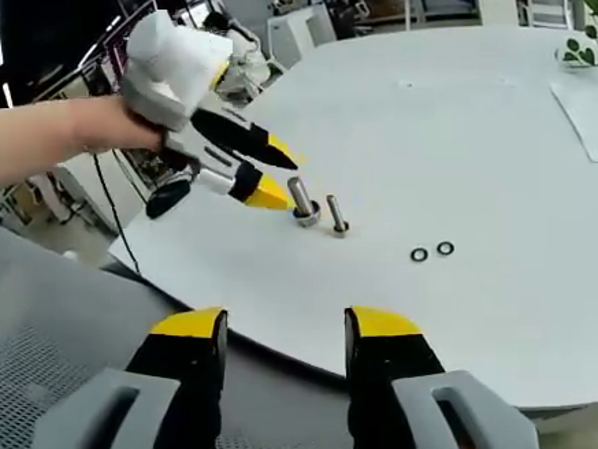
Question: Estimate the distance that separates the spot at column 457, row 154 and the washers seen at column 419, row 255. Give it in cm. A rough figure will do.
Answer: About 19 centimetres

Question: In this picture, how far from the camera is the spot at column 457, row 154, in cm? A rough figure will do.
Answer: About 37 centimetres

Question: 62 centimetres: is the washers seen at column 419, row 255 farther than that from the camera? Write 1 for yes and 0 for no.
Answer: 0

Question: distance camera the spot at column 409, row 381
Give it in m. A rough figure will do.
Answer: About 0.06 metres

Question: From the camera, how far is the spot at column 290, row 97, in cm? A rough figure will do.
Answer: About 75 centimetres

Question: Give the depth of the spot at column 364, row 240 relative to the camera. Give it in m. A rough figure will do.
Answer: About 0.34 metres

